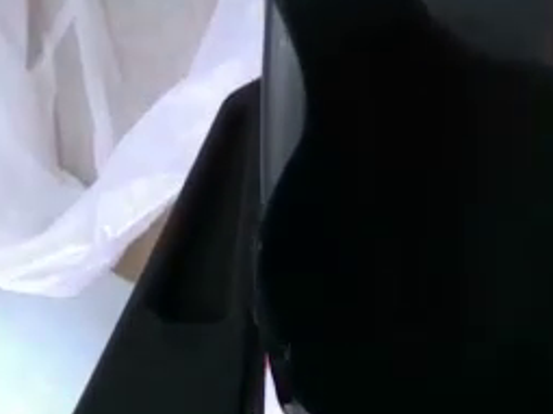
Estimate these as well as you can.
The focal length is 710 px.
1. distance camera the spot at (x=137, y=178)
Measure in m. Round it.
0.23 metres
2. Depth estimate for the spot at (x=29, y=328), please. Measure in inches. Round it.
64 inches
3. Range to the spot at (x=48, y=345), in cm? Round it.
160 centimetres
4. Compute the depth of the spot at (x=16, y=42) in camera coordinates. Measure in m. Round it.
0.31 metres
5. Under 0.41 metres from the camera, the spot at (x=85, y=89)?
yep
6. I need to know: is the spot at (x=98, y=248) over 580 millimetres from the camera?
nope
